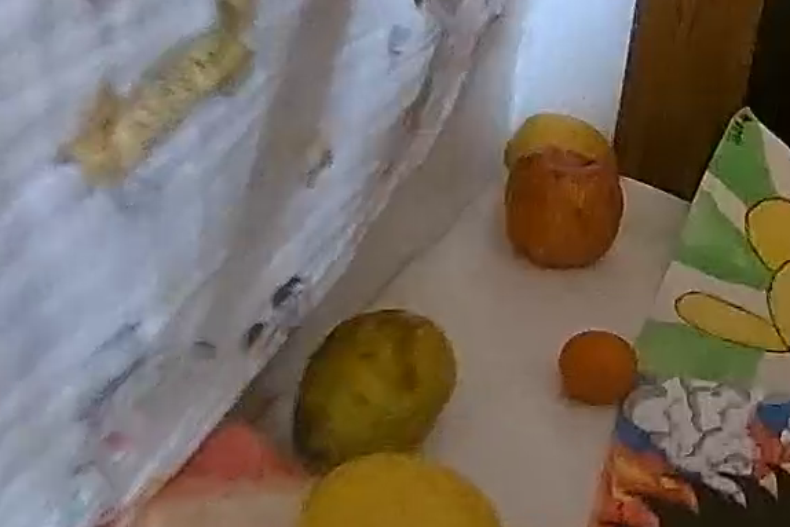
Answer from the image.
Were the greenish fruit seen at (x=375, y=384) and the reddish apple seen at (x=560, y=208) swapped, would the camera then see the greenish fruit seen at (x=375, y=384) to the right or left of the reddish apple seen at (x=560, y=208)? Right
To have a horizontal scan of the image reach the reddish apple seen at (x=560, y=208) only after the greenish fruit seen at (x=375, y=384), should it begin at the left or right edge? Left
